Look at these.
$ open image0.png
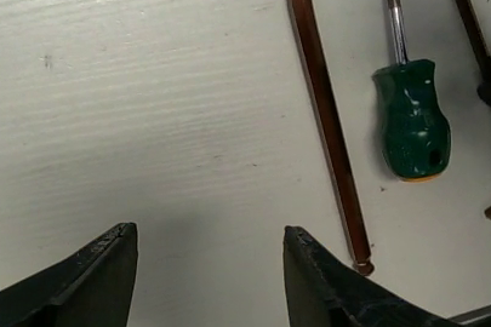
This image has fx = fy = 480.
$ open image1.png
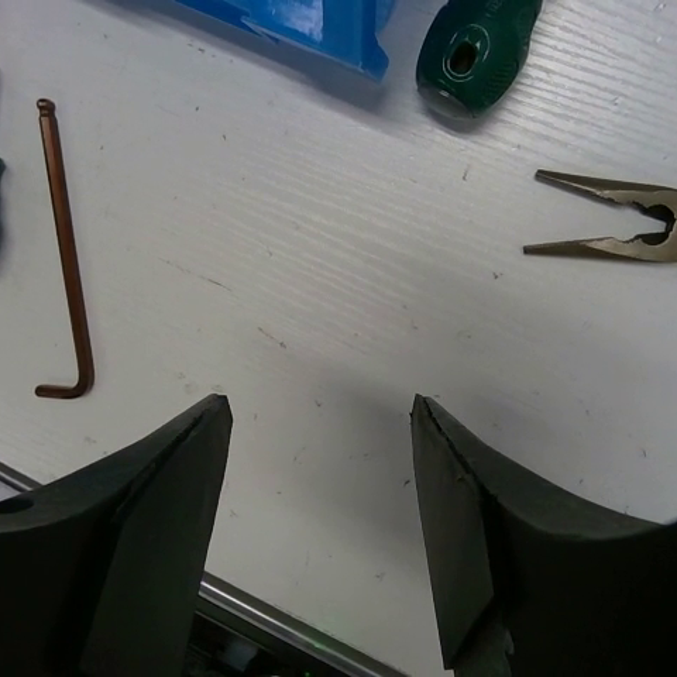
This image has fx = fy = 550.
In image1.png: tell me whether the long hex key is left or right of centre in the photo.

Left.

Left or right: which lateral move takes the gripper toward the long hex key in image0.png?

Right.

